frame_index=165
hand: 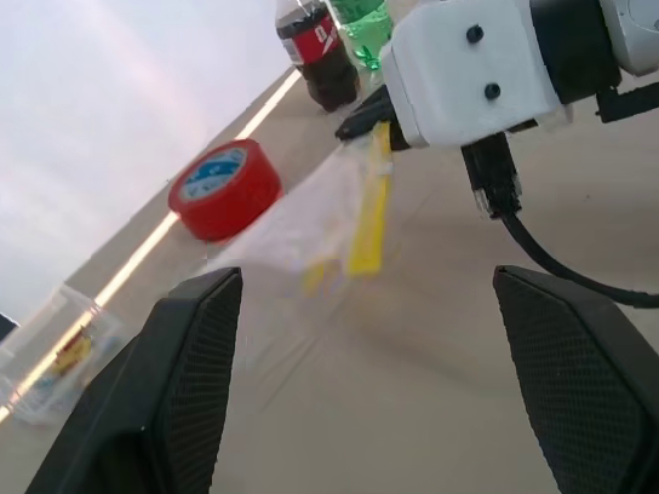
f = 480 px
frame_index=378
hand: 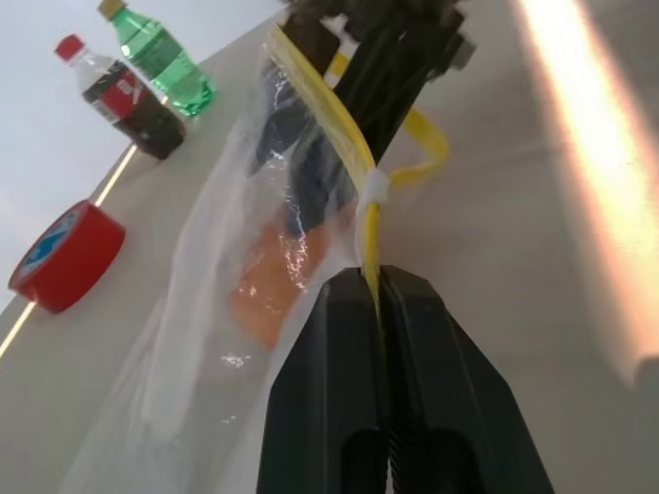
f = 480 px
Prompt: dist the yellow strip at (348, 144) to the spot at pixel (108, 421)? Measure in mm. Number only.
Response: 251

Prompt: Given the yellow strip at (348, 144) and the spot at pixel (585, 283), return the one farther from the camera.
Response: spot at pixel (585, 283)

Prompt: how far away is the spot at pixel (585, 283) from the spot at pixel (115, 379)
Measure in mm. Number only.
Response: 290

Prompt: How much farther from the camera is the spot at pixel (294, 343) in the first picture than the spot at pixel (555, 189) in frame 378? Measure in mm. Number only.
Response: 159

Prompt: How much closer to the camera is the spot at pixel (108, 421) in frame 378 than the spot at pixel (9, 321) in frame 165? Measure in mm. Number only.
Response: 487

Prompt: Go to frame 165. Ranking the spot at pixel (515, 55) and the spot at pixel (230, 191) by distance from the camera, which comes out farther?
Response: spot at pixel (230, 191)

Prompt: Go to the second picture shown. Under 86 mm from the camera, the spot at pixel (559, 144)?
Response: nope

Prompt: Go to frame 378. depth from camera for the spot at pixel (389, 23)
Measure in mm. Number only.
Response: 148

